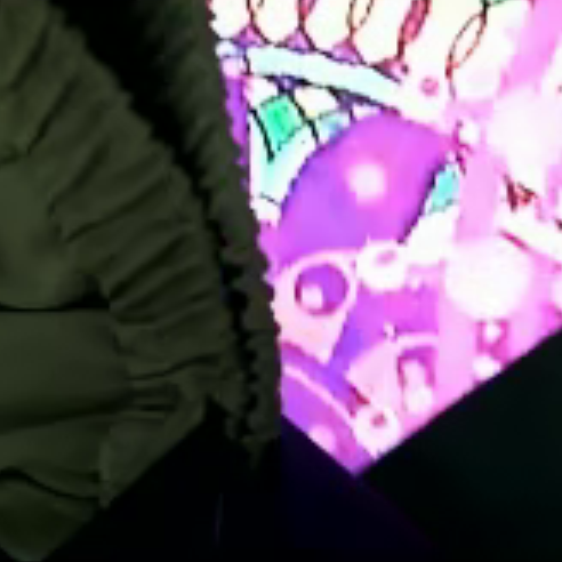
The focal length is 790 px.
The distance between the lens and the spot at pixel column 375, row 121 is 22.8 centimeters.
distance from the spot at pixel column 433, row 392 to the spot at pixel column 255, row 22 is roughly 11.9 centimeters
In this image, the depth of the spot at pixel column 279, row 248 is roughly 23.5 centimeters.
